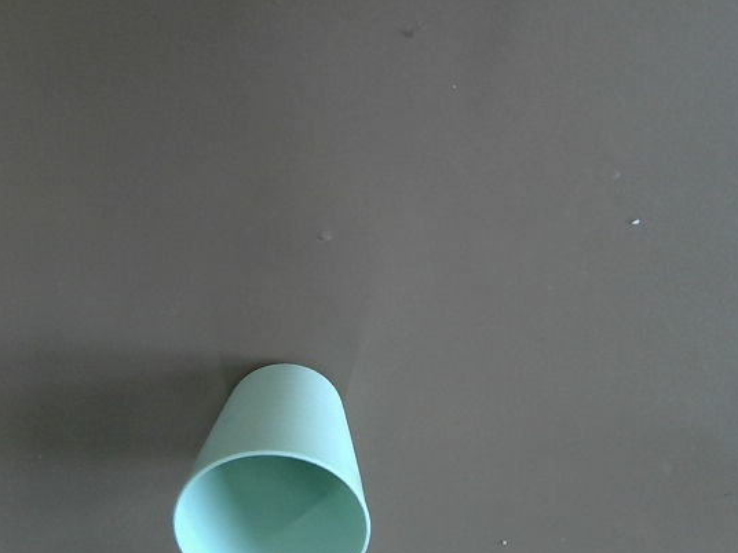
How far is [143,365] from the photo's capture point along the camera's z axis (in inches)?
12.23

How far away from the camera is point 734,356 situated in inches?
12.80

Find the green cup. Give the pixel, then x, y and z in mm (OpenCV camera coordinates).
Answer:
(277, 506), at (-43, 108, 296)

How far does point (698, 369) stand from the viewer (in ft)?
1.072

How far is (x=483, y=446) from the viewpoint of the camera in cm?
33.9

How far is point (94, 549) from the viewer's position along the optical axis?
1.159 ft

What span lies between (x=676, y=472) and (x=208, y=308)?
0.270m

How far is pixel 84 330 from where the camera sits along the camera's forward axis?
302mm

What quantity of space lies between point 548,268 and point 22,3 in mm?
248

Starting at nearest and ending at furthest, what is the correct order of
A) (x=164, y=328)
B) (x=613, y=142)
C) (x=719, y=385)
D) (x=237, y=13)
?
(x=237, y=13), (x=613, y=142), (x=164, y=328), (x=719, y=385)

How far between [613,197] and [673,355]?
95mm

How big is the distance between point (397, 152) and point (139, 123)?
4.28 inches

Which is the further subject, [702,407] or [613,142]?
[702,407]

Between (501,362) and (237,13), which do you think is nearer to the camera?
(237,13)

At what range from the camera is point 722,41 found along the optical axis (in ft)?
0.871

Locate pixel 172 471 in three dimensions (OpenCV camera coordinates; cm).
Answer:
(-10.3, 10.3, 33.6)

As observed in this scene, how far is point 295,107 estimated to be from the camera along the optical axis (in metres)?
0.267

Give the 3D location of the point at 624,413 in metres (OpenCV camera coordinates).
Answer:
(0.135, 0.073, 0.335)
